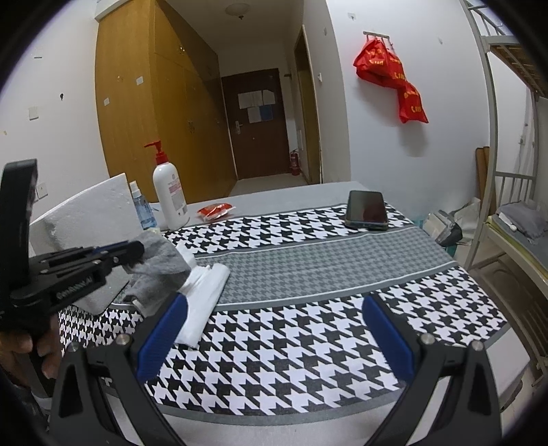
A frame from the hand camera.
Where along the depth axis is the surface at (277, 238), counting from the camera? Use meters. 0.340
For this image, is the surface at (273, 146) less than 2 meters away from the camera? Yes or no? no
